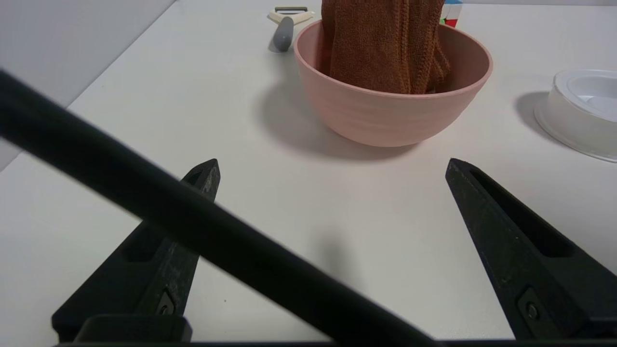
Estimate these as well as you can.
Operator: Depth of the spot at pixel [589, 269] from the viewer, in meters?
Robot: 0.072 m
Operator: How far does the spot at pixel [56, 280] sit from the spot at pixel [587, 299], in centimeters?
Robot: 24.1 cm
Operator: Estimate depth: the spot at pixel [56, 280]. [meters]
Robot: 0.182 m
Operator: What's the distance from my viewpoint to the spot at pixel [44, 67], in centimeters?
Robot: 28.6 cm
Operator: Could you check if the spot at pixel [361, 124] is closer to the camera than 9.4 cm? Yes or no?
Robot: No
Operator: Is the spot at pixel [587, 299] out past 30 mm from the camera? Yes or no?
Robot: Yes
